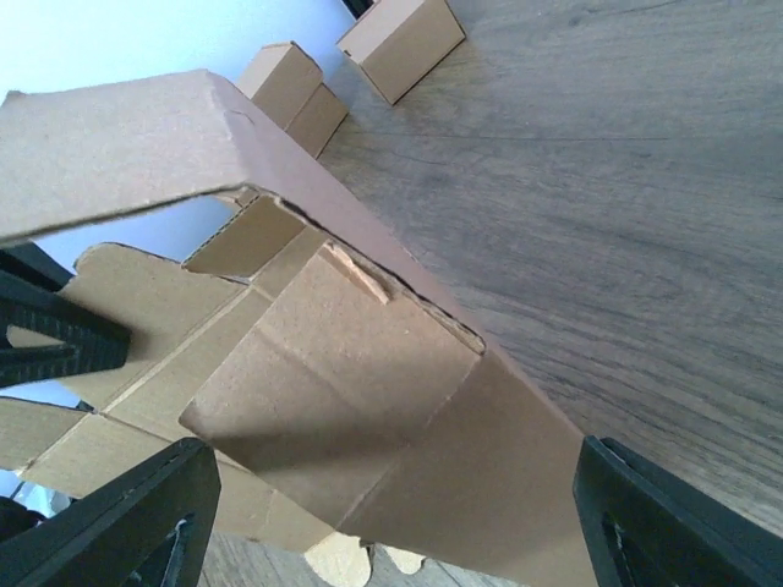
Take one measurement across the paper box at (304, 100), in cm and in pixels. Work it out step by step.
Real size ≈ 13.0 cm
Edge pixels: (256, 56), (336, 130)
Size in pixels = √((336 − 256)² + (130 − 56)²) = 109 px
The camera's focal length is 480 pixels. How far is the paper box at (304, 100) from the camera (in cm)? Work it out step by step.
Distance from the camera = focal length × real size ÷ size in pixels = 480 × 13.0 ÷ 109 = 57.2 cm
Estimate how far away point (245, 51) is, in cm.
68.4
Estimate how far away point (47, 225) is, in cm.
7.2
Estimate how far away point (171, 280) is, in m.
0.16
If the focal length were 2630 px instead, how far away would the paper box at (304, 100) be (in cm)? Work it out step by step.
Distance from the camera = focal length × real size ÷ size in pixels = 2630 × 13.0 ÷ 109 = 313.7 cm
